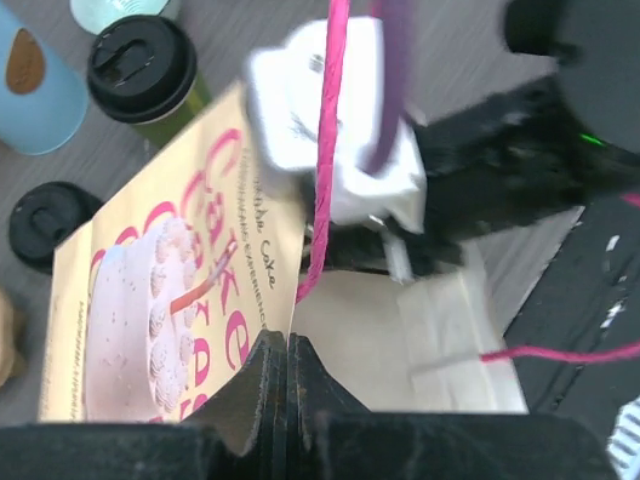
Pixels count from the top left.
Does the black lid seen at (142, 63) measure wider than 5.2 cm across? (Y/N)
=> Y
